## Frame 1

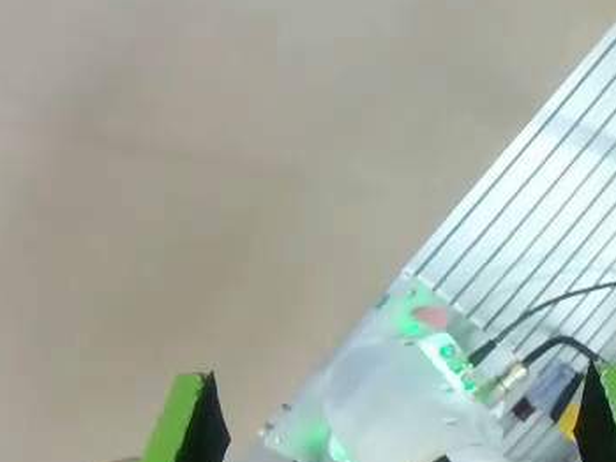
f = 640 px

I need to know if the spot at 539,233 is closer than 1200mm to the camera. Yep
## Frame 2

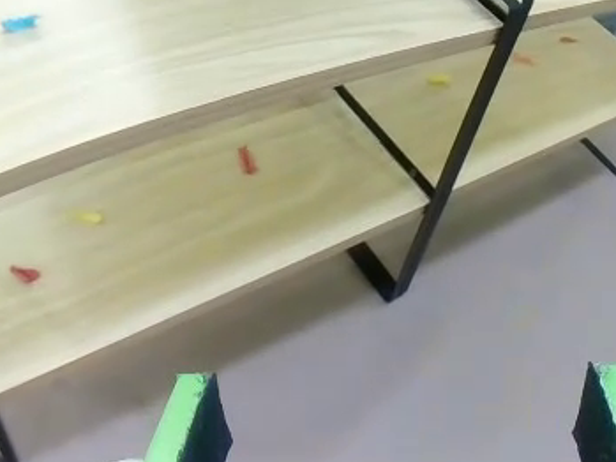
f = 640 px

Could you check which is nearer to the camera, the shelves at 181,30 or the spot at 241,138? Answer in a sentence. It's the shelves at 181,30.
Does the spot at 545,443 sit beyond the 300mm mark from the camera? Yep
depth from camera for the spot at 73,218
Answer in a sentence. It's roughly 463mm from the lens.
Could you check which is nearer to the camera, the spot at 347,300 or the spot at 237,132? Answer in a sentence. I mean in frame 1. It looks like the spot at 237,132 is nearer.
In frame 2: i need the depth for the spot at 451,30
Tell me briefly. Approximately 366mm.
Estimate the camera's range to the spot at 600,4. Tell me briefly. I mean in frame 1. Estimated at 430mm.
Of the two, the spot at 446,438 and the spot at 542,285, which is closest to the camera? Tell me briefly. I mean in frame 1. The spot at 446,438.
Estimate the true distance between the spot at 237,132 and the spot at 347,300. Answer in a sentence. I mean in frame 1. It comes to 149mm.
